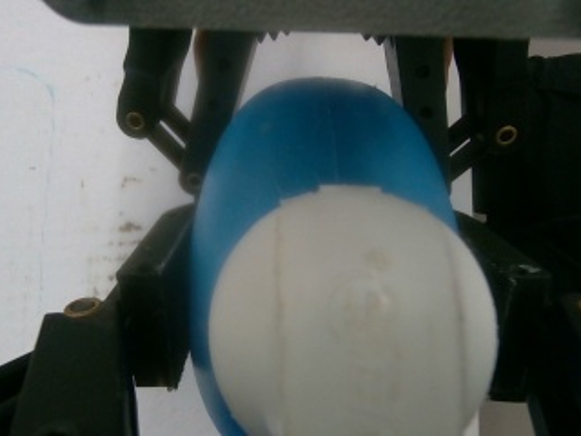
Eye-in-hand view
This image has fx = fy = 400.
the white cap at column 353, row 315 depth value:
0.051 m
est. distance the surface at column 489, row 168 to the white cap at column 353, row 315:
0.423 m
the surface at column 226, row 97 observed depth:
0.099 m
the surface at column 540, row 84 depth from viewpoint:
0.400 m
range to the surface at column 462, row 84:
0.107 m
